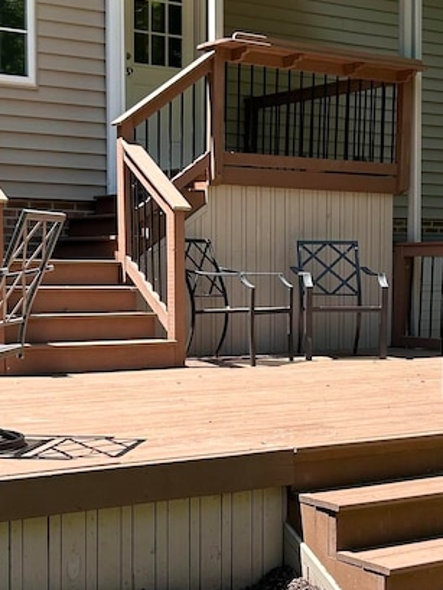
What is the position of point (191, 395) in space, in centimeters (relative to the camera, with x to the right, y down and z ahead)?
(-15, 49, 575)

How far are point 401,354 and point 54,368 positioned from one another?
9.75 feet

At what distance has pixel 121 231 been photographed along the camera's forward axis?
305 inches

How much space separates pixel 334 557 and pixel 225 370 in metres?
3.28

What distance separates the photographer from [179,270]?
707 centimetres

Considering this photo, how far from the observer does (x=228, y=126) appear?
10453 millimetres

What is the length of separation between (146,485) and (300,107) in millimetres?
6932

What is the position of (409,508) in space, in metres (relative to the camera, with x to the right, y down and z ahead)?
(0.65, 0.74, 4.09)

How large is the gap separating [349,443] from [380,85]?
5826 mm

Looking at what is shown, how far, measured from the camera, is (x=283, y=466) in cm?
410

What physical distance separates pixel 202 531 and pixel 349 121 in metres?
7.33

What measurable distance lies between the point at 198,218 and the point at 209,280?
0.44 m

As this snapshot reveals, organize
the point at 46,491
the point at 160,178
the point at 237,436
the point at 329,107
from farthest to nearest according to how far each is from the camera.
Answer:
the point at 329,107
the point at 160,178
the point at 237,436
the point at 46,491

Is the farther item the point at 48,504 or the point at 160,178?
the point at 160,178

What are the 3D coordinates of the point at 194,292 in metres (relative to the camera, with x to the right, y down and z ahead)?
(-0.19, -0.02, 8.04)

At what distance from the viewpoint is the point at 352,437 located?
4356mm

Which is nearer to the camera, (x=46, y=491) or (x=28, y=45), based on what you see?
(x=46, y=491)

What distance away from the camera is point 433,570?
3.80 meters

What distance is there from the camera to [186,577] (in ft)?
12.9

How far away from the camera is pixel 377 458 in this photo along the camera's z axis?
435 centimetres

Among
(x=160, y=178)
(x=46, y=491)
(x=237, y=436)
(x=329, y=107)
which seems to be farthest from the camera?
(x=329, y=107)

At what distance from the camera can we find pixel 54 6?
28.3ft

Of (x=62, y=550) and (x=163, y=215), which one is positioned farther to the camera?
(x=163, y=215)
